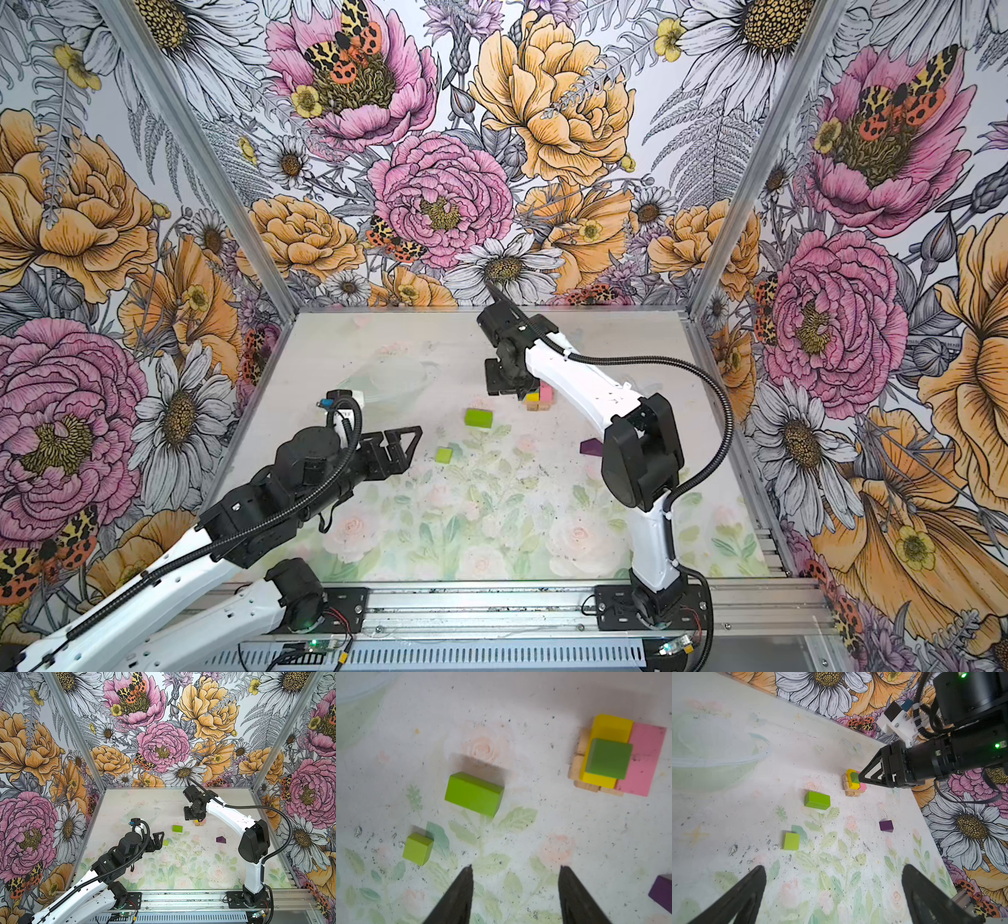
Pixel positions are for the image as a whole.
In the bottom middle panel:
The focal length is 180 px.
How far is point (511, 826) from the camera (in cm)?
23.3
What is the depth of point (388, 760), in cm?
24.2
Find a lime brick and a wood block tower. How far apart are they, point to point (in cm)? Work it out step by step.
Lime brick: at (473, 794), depth ≈ 20.2 cm
Wood block tower: at (617, 759), depth ≈ 14.8 cm
Offset in the image plane ≈ 13.5 cm
Depth offset = 20.2 − 14.8 = 5.4 cm
Total distance = √(offset in the image plane² + depth offset²) = √(13.5² + 5.4²) = 14.5 cm
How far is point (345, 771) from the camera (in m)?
0.252
